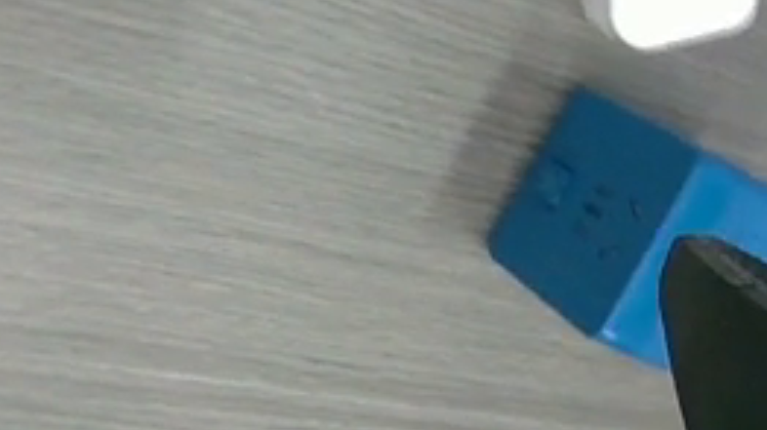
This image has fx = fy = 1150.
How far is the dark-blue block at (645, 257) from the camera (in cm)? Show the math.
Actual size ≈ 5.6 cm
Edges: (601, 337), (705, 150)
Apparent size = √((705 − 601)² + (337 − 150)²) = 214 px
Depth = focal length × actual size / apparent size = 1150 × 5.6 / 214 = 30.1 cm
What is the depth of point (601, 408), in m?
0.396
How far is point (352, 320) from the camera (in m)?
0.340
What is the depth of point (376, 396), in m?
0.353
